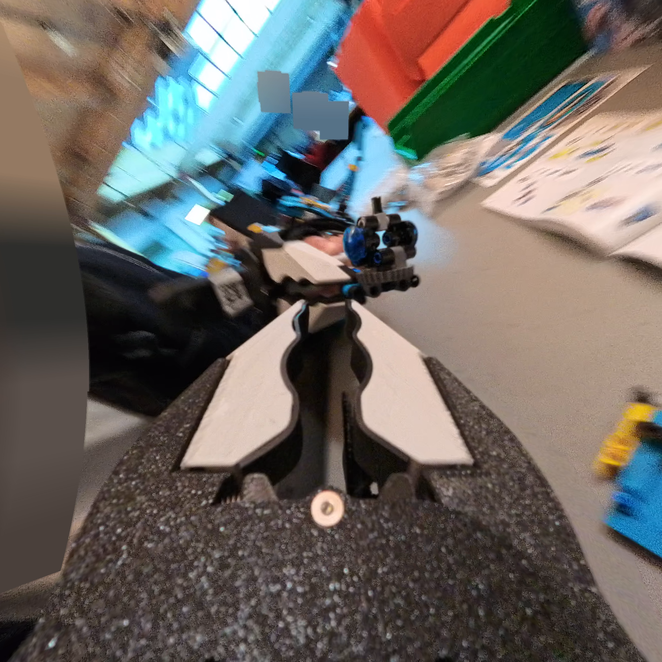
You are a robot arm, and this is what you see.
(1) How far away does the point at <356, 266> sit from the point where this was shot (cm)? Leave out the unit.
Solution: 13.7
(2) What's the distance to the point at <141, 389> from the camera position (cm)? Leave out the unit.
Solution: 31.3
(3) Of the point at <277, 27> and the point at <218, 330>, is the latter farther from the camera? (Y/N)
Solution: N
(4) Estimate the distance from the camera to the point at <283, 178>. Measure in cm. Leave out the unit.
Solution: 429.3
(5) Please report the distance between the lens and the point at <503, 101>. Measure in cm. Leave out the unit.
Solution: 43.7
